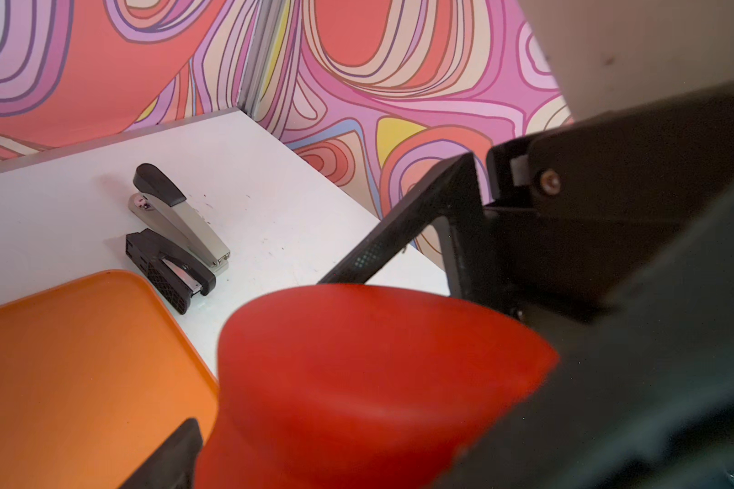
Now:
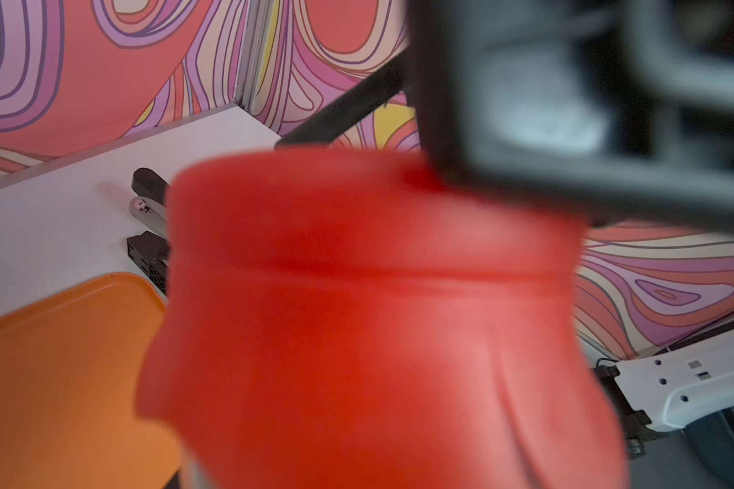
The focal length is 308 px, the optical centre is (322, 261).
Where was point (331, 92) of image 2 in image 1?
[335, 103]
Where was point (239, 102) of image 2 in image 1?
[242, 107]
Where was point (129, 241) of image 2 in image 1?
[128, 237]
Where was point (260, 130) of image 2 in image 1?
[262, 135]
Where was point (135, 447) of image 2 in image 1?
[128, 457]
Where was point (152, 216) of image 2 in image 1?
[152, 214]
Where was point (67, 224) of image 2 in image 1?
[62, 216]
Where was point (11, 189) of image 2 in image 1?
[3, 177]
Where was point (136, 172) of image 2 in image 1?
[139, 167]
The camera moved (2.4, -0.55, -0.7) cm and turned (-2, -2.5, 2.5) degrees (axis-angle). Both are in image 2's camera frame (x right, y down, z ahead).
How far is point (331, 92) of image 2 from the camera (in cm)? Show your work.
In image 1: (335, 103)
Lens distortion: small, but non-square pixels can throw off triangulation
Depth by eye: about 65.4 cm
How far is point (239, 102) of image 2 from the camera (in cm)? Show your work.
In image 1: (242, 107)
Lens distortion: small, but non-square pixels can throw off triangulation
Depth by eye: about 75.0 cm
